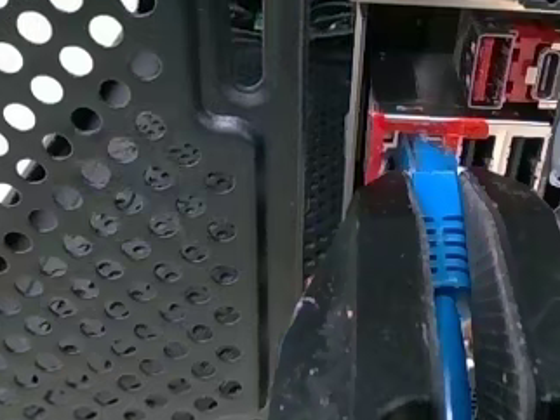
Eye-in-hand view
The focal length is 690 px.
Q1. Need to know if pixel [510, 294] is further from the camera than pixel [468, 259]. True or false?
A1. false

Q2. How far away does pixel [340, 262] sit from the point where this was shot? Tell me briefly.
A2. Close to 7.3 centimeters.

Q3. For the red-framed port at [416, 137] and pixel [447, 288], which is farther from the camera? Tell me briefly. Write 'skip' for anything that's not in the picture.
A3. Looks like the red-framed port at [416, 137].

